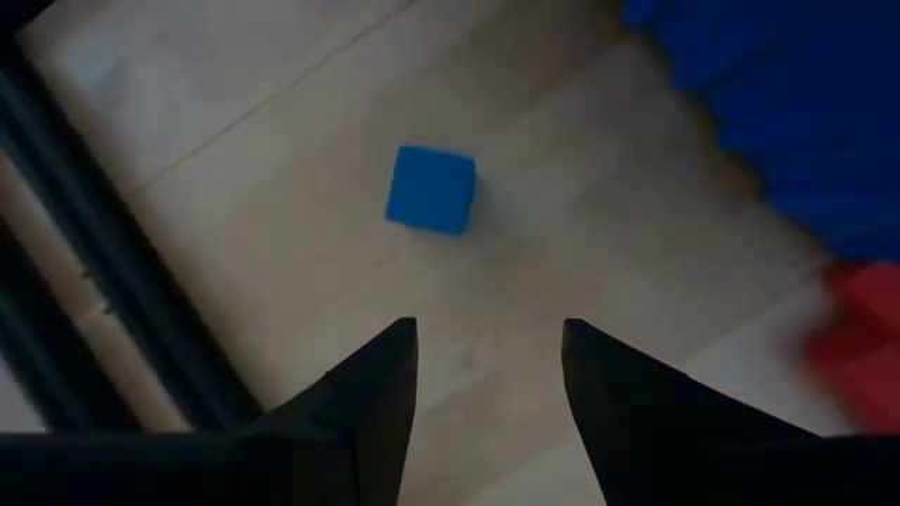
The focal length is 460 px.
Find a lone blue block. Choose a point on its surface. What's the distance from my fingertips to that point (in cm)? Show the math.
Where the fingertips would meet: at (495, 337), depth ≈ 11.0 cm
Lone blue block: at (432, 189), depth ≈ 16.2 cm
Ahead = object depth − fingertip depth = 16.2 − 11.0 = 5.2 cm
Right of the fingertips ≈ -1.8 cm
Down from the fingertips ≈ -4.3 cm
Total distance = √(ahead² + right² + down²) = √(5.2² + (-1.8)² + (-4.3)²) = 7.0 cm
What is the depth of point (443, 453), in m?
0.197
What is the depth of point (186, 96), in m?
0.198
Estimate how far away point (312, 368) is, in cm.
19.9
